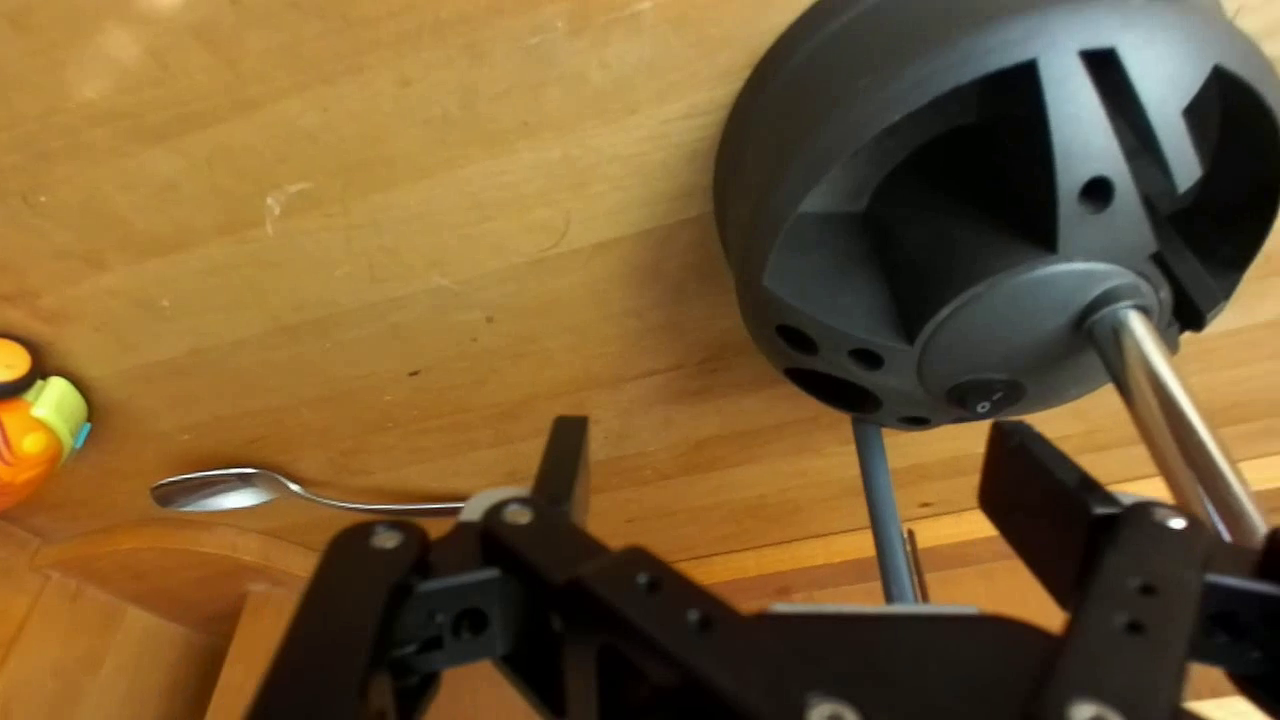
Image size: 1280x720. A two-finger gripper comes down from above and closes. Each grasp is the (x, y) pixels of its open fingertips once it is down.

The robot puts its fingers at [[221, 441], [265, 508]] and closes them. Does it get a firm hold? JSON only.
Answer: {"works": true}

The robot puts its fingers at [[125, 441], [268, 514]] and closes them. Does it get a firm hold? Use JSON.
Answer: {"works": true}

